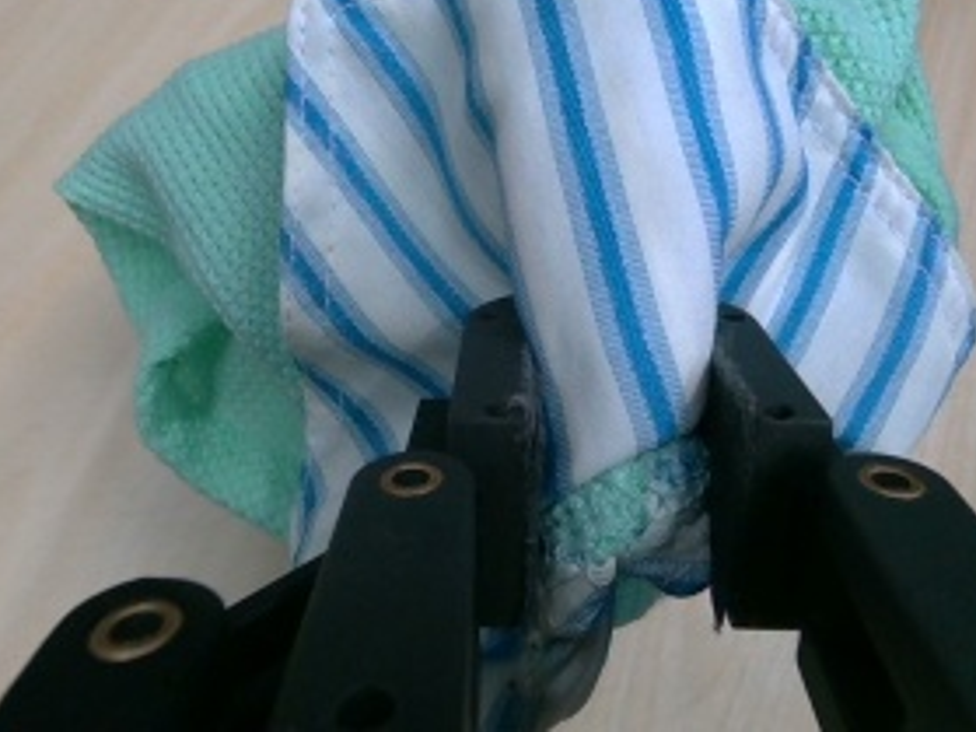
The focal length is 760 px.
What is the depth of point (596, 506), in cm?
8.5
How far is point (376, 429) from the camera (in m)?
0.119
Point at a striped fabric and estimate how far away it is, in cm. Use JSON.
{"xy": [582, 145], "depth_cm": 8.7}
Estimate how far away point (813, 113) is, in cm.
10.1
